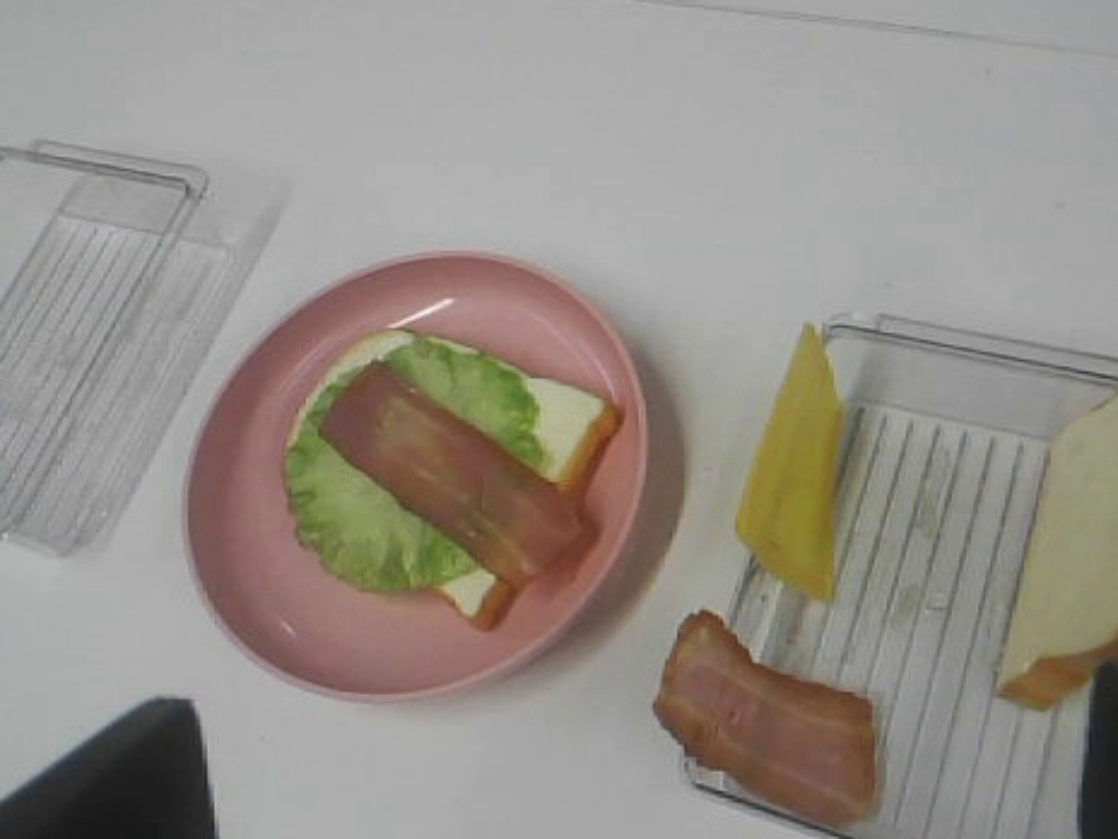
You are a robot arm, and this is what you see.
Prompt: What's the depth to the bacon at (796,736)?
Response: Its depth is about 45.0 cm.

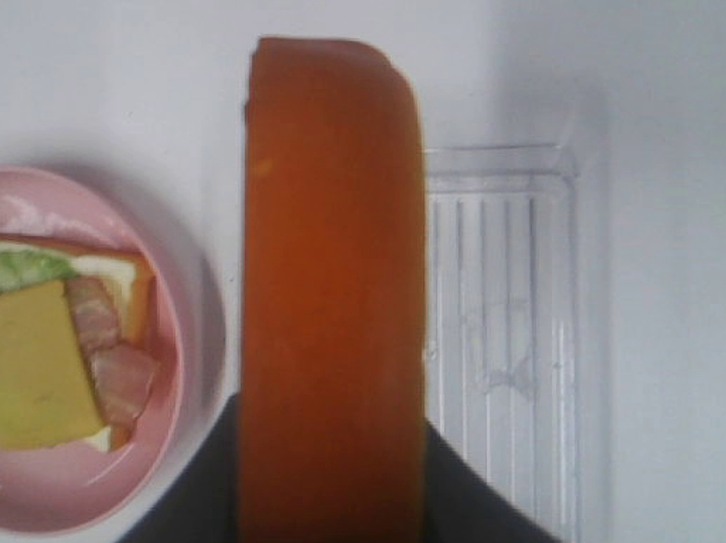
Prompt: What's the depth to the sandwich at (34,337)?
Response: Its depth is about 37.8 cm.

